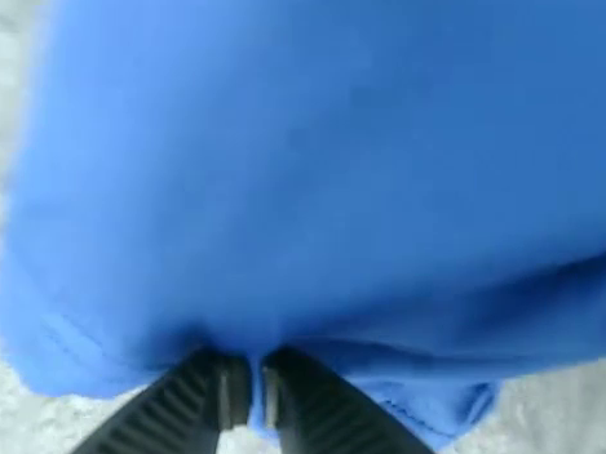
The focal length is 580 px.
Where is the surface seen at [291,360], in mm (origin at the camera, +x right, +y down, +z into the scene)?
(-2, 28, 123)

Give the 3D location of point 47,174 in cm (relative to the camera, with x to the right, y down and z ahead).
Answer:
(-6.1, -1.2, 13.9)

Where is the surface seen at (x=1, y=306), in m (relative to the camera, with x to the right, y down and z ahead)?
(-0.080, 0.021, 0.153)

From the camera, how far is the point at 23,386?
0.163 metres

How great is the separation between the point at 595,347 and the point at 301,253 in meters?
0.072

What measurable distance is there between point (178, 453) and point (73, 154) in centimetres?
7.7

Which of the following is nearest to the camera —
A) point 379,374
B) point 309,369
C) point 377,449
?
point 377,449

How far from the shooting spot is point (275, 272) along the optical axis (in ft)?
0.455

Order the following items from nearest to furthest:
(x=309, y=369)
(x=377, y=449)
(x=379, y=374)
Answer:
(x=377, y=449) → (x=309, y=369) → (x=379, y=374)

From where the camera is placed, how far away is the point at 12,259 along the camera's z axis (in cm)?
14.8

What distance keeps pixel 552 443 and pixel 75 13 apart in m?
0.159

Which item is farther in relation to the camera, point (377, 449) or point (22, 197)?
point (22, 197)

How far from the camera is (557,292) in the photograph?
13.7 centimetres

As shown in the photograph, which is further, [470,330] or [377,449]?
[470,330]

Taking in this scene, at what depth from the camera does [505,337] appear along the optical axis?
138 mm

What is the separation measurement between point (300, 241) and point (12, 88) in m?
0.081

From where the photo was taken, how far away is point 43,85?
0.138 meters

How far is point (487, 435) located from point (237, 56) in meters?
0.116

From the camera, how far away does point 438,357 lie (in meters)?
0.140

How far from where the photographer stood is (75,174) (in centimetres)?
13.7

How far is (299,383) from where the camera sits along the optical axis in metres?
0.113

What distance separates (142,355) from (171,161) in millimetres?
48
